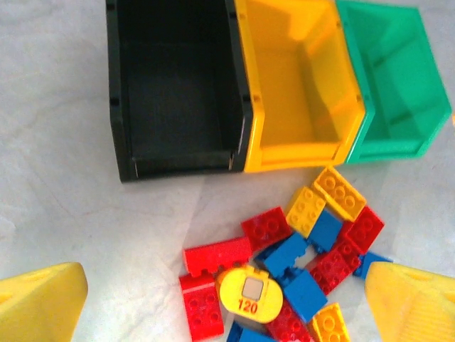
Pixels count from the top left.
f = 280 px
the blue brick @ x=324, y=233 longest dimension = 0.042 m
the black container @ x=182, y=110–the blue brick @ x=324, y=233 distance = 0.211 m
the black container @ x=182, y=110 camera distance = 0.316 m
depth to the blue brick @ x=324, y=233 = 0.310 m
